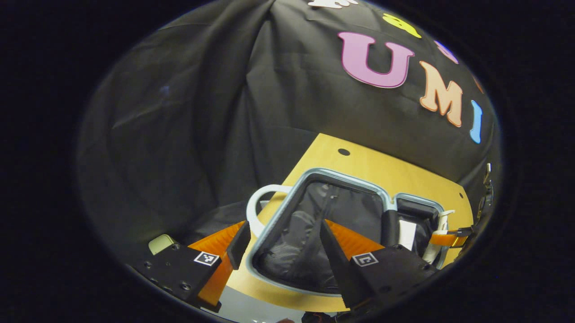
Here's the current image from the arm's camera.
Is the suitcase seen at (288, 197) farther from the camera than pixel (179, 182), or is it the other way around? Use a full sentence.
Measured from the camera, the farther of the suitcase seen at (288, 197) and pixel (179, 182) is pixel (179, 182).

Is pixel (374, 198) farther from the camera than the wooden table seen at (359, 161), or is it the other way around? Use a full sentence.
Measured from the camera, the farther of pixel (374, 198) and the wooden table seen at (359, 161) is the wooden table seen at (359, 161).

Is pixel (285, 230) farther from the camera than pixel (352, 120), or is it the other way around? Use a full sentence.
Measured from the camera, the farther of pixel (285, 230) and pixel (352, 120) is pixel (352, 120).

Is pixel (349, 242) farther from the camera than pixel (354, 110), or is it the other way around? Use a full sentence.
Measured from the camera, the farther of pixel (349, 242) and pixel (354, 110) is pixel (354, 110).

